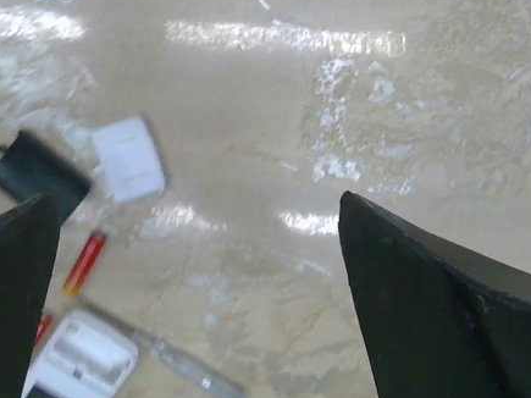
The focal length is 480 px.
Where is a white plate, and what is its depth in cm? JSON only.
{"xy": [127, 159], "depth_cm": 29.8}
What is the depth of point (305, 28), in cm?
28.7
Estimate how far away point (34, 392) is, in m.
0.299
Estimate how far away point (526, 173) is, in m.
0.296
